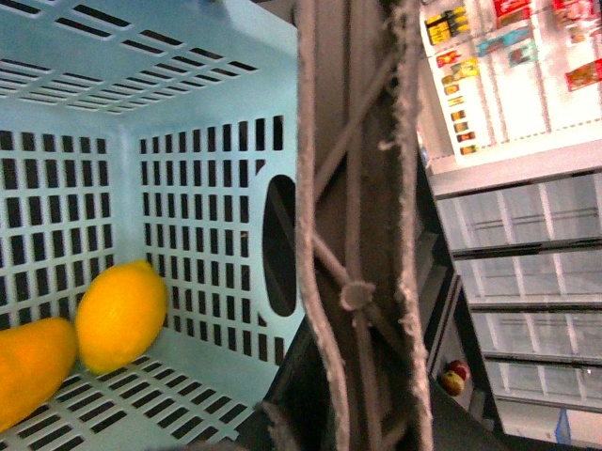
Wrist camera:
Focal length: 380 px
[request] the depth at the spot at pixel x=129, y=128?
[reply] 29.9 centimetres
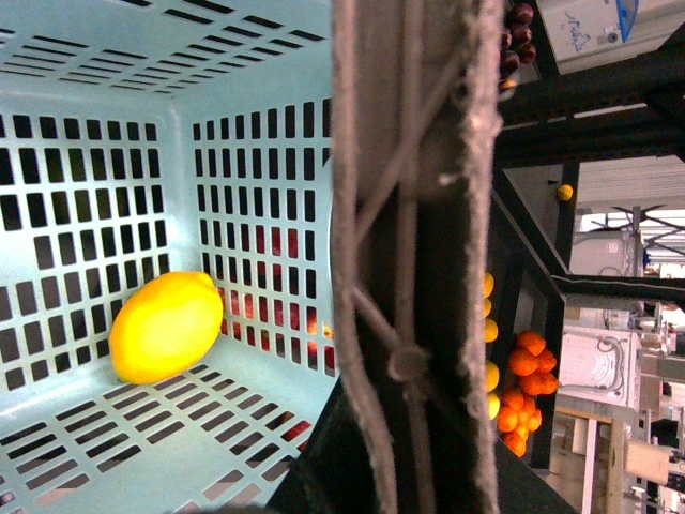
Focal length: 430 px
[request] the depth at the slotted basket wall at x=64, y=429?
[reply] 26.1 centimetres
